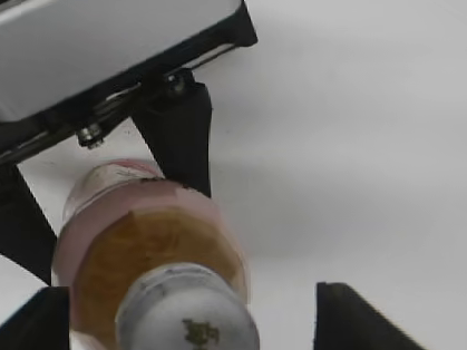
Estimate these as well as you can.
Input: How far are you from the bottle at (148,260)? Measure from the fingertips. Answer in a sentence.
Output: The distance separating the bottle at (148,260) from the fingertips is 31 millimeters.
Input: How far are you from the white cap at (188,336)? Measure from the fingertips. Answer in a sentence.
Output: The distance separating the white cap at (188,336) from the fingertips is 9 millimeters.
